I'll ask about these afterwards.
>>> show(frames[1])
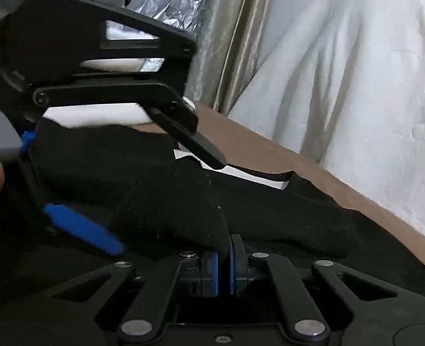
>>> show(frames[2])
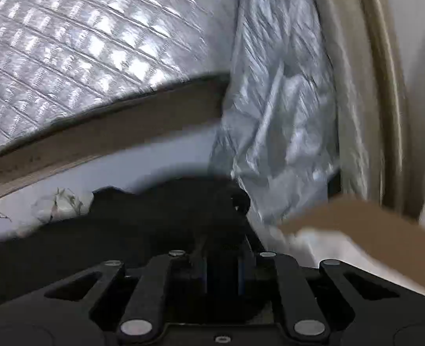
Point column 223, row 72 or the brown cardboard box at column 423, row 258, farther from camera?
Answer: Probably point column 223, row 72.
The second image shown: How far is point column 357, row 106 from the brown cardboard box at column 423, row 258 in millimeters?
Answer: roughly 488 mm
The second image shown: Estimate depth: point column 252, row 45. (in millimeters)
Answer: Estimated at 746 mm.
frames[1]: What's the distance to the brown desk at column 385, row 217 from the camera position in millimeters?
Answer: About 414 mm.
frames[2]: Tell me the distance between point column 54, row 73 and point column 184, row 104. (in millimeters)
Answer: roughly 382 mm
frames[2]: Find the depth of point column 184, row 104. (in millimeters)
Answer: Close to 817 mm.
